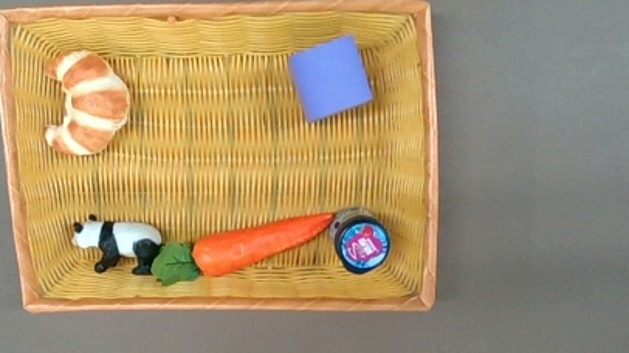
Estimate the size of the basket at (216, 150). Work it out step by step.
Actual span ≈ 39.7 cm
Edge pixels: (6, 163), (435, 152)
Span in the image = √((435 - 6)² + (163 - 152)²) = 429 px
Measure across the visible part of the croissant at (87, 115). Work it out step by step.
Actual span ≈ 9.7 cm
Edge pixels: (87, 51), (87, 154)
Span in the image = 154 - 51 = 103 px
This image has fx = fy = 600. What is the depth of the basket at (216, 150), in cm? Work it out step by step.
Depth = focal length × actual span / span in the image = 600 × 39.7 / 429 = 55.5 cm
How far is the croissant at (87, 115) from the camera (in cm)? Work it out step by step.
Depth = focal length × actual span / span in the image = 600 × 9.7 / 103 = 56.5 cm
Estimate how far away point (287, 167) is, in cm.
60.9
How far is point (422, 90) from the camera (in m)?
0.542
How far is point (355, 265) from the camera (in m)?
0.534
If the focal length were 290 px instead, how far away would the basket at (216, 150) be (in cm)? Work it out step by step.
Depth = focal length × actual span / span in the image = 290 × 39.7 / 429 = 26.8 cm
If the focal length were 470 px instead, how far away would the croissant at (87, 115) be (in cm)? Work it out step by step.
Depth = focal length × actual span / span in the image = 470 × 9.7 / 103 = 44.3 cm
